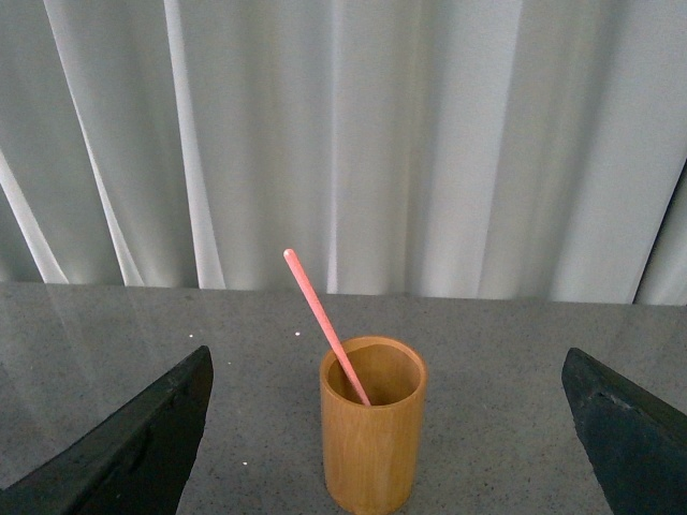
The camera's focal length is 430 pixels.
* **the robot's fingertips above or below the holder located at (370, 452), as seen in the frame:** Above.
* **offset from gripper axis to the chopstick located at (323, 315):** Left by 1.0 inches; down by 5.2 inches.
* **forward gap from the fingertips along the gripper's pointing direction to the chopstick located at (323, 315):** 7.6 inches.
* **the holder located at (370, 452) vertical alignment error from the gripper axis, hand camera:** Down by 8.1 inches.
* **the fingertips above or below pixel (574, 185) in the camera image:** Below.
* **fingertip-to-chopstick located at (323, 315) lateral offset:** Left by 1.0 inches.
